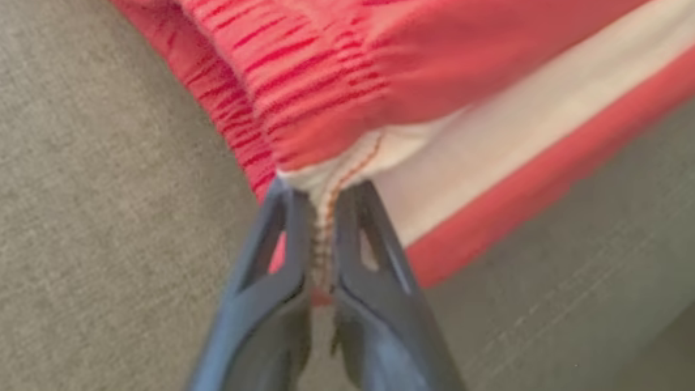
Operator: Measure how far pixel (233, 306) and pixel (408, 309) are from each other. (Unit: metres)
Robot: About 0.022 m apart.
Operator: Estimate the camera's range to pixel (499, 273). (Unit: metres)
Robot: Its depth is about 0.188 m.
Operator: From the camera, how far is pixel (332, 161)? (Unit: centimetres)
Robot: Somewhere near 10.0 cm.
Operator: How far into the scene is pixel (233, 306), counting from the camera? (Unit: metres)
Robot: It's about 0.080 m away.
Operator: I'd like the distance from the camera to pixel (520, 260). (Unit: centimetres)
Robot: Approximately 19.2 cm.
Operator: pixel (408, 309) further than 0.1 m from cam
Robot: no
